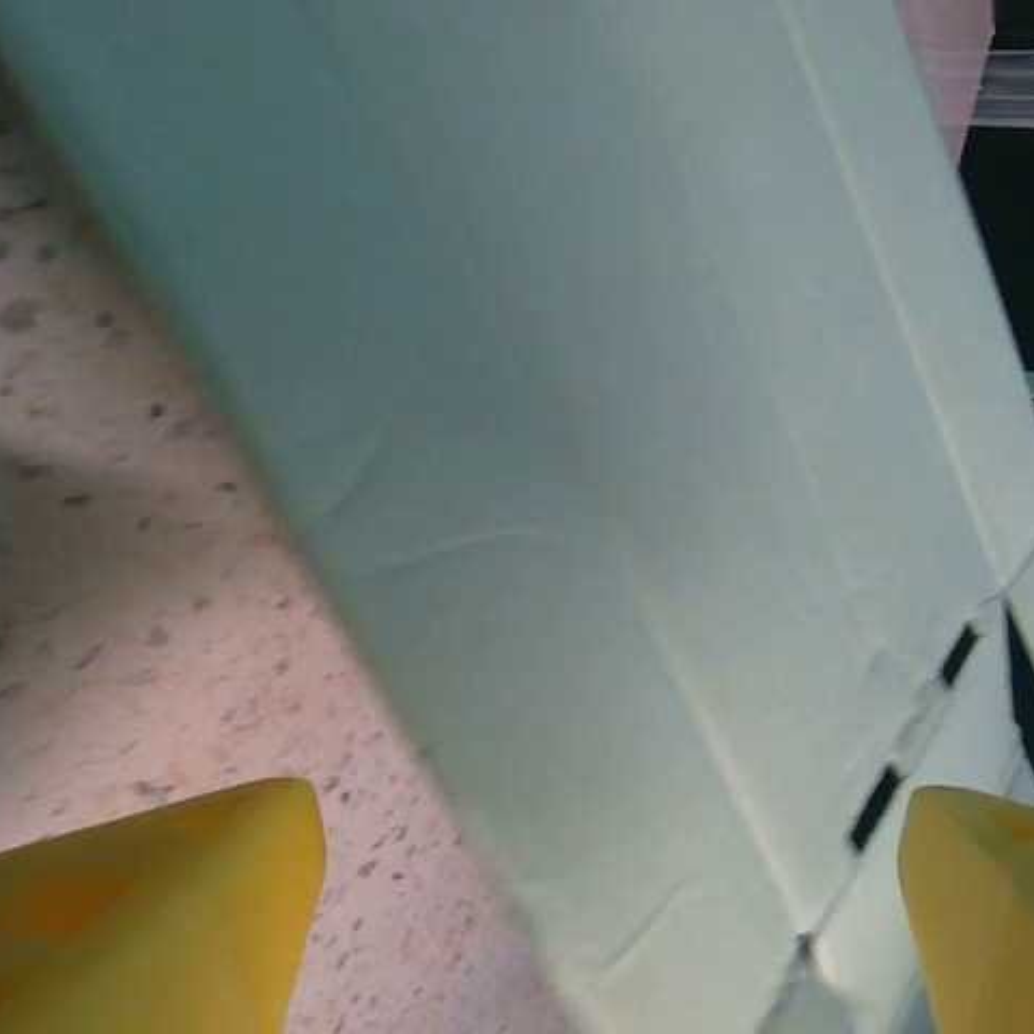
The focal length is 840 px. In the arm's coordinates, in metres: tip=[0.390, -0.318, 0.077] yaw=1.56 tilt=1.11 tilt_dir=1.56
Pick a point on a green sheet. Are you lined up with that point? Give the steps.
Green sheet: at (621, 431)
Going straight down, the gripper lands at: (511, 784)
Error right in the image ≈ 0.039 m
Error up in the image ≈ 0.029 m
Image right, in the arm's axes = (cos(yaw), sin(yaw)) = (cos(1.56), sin(1.56)) = (0.011, 1.000)
Image up, in the arm's axes = (-sin(yaw), cos(yaw)) = (-1.000, 0.011)
Move = error right * image right + error up * image up = 0.039 * (0.011, 1.000) + 0.029 * (-1.000, 0.011) = (-0.029, 0.039) m
New position = tip + move = (0.390, -0.318) + (-0.029, 0.039) = (0.361, -0.279) m
Distance to move = sqrt((-0.029)^2 + 0.039^2) = 0.049 m
Lined up (within 0.02 m)? 0.049 >= 0.02, so no
